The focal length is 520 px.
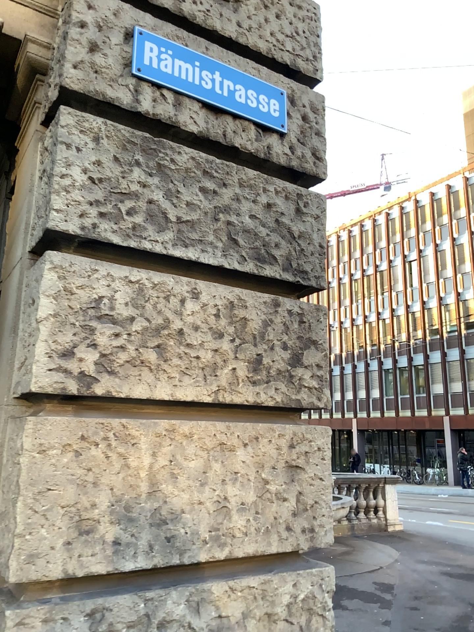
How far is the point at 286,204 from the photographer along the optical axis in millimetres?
2184

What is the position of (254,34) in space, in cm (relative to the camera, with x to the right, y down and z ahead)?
(8, -120, 228)

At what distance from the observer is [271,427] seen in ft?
6.37

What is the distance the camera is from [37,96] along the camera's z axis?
2.08 m

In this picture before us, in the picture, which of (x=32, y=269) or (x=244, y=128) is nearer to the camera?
(x=32, y=269)

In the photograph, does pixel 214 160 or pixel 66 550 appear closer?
pixel 66 550

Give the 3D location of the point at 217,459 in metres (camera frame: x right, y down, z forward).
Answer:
(-0.06, 0.52, 1.80)

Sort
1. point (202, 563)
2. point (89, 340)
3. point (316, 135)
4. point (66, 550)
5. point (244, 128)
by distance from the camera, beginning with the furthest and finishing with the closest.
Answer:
point (316, 135), point (244, 128), point (202, 563), point (89, 340), point (66, 550)

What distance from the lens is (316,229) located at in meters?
2.24

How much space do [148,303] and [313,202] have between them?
3.05 feet

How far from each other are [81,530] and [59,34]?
1.66 meters

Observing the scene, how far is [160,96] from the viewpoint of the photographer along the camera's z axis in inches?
76.9

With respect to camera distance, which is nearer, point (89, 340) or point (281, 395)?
point (89, 340)

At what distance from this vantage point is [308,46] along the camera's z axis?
7.95ft

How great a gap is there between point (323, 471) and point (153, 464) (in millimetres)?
699

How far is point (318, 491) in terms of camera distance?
78.1 inches

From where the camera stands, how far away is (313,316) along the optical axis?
2.13m

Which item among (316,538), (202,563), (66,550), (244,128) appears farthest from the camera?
(244,128)

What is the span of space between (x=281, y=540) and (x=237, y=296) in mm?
897

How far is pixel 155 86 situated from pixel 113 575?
5.54ft

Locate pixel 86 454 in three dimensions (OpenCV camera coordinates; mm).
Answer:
(-448, 434, 1566)

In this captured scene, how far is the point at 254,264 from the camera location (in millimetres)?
2039

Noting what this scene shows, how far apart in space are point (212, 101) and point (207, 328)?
0.91 m
